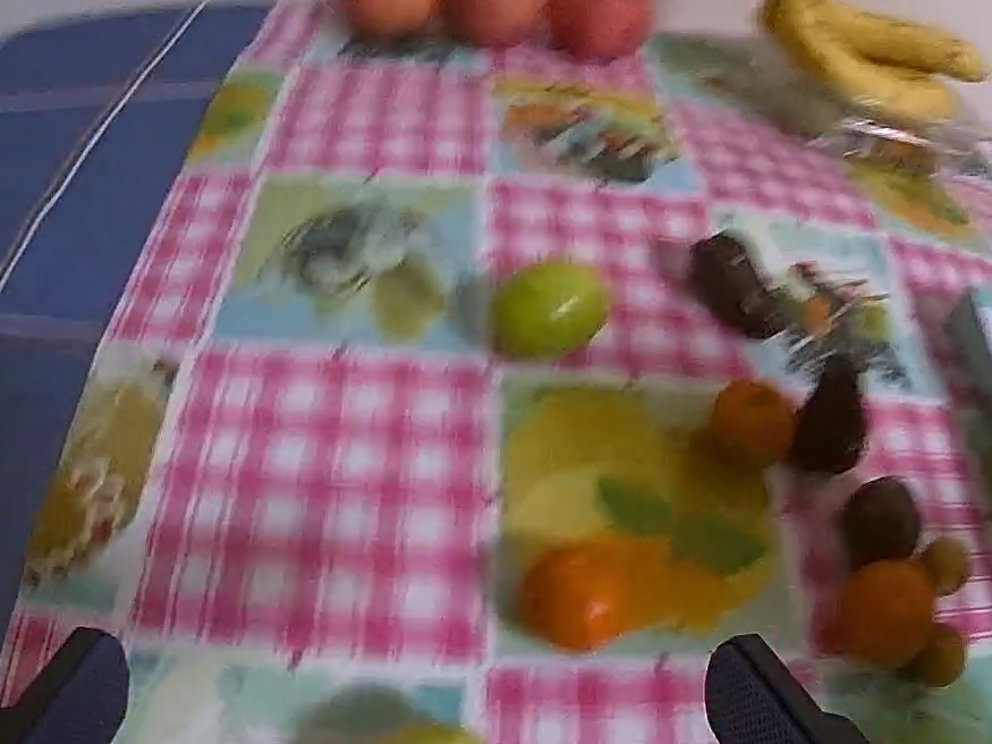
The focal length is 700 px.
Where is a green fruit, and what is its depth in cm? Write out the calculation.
Pixel: (553, 304)
Endpoints: (550, 260), (550, 356)
Apparent span = 356 − 260 = 96 px
Physical span ≈ 3.8 cm
Distance = focal length × physical span / apparent span = 700 × 3.8 / 96 = 27.7 cm
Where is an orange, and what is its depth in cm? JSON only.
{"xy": [881, 622], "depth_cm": 19.3}
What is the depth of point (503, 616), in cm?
22.3
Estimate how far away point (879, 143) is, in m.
0.38
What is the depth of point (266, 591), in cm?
22.6
